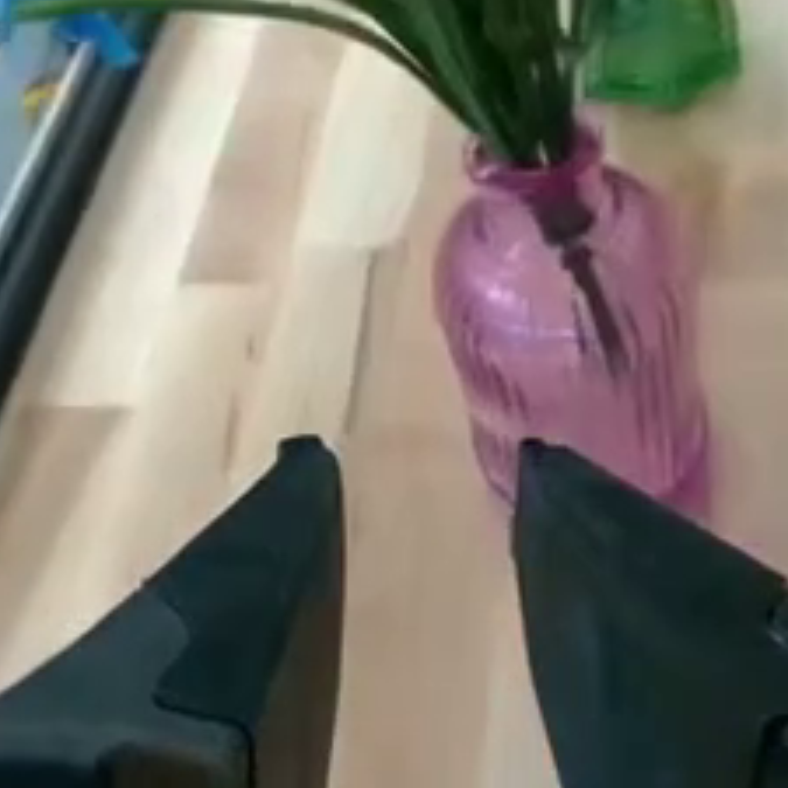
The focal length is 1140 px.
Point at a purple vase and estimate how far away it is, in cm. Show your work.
Pixel: (565, 292)
Opposite edges: (448, 346), (681, 314)
Span in pixels = sqrt((681 - 448)^2 + (346 - 314)^2) = 235 px
Real span: about 5.8 cm
Distance = focal length * real span / span in pixels = 1140 * 5.8 / 235 = 28.1 cm
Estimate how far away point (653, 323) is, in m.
0.258
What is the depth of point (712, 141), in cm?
39.5
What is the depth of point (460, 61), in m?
0.221
